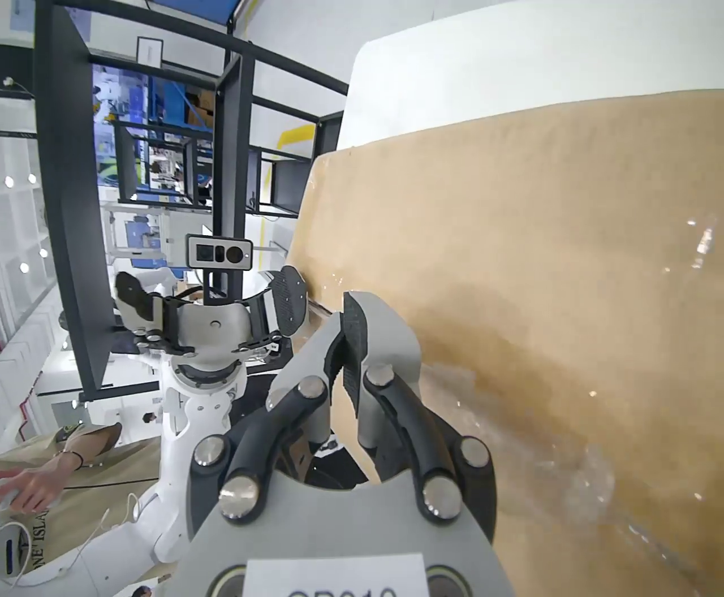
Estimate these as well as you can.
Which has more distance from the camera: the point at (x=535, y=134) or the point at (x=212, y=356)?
The point at (x=212, y=356) is further.
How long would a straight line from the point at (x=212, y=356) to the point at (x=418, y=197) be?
Close to 22.0 cm.
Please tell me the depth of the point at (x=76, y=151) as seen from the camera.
Approximately 49.8 cm.
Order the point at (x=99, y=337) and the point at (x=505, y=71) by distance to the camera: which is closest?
Closer: the point at (x=505, y=71)
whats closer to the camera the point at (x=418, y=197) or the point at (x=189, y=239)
That's the point at (x=418, y=197).
